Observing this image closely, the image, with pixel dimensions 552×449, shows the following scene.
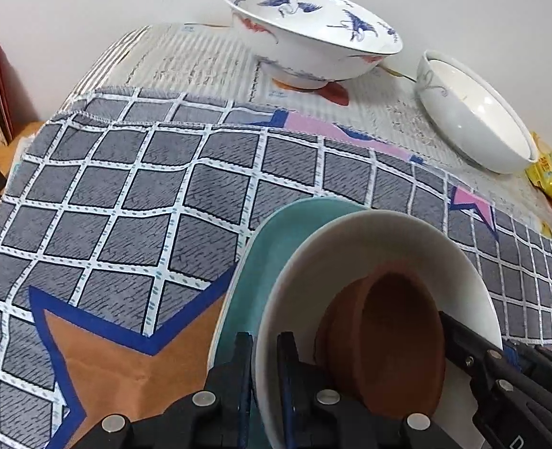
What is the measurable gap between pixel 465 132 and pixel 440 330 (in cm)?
23.9

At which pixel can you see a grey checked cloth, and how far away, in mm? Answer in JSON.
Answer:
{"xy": [124, 201], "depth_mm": 165}

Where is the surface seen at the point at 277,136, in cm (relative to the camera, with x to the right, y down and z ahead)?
(0.1, -6.5, 20.8)

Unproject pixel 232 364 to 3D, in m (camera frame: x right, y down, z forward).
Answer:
(-0.014, 0.045, 0.087)

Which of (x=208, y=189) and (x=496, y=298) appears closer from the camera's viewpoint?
(x=208, y=189)

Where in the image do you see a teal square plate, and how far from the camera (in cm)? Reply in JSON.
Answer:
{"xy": [268, 259], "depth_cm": 13.8}

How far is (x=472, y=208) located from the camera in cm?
24.7

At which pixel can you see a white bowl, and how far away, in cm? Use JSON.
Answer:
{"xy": [473, 121], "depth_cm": 23.5}

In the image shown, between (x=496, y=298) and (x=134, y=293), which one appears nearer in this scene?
(x=134, y=293)

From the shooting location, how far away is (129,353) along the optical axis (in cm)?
11.8

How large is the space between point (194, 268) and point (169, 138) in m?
0.107

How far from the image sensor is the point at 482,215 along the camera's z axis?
0.814 feet

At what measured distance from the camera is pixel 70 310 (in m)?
0.114

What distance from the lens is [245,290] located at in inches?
5.01

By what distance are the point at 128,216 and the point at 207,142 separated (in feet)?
0.250

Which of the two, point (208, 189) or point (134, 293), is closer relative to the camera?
point (134, 293)

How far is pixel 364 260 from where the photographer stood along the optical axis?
0.421 ft

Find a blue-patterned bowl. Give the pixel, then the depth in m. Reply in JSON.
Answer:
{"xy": [311, 39], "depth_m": 0.189}

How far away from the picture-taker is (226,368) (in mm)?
85

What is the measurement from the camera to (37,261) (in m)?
0.130

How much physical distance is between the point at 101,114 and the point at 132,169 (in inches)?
3.07

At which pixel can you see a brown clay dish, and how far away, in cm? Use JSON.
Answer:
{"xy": [392, 341], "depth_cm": 11.2}
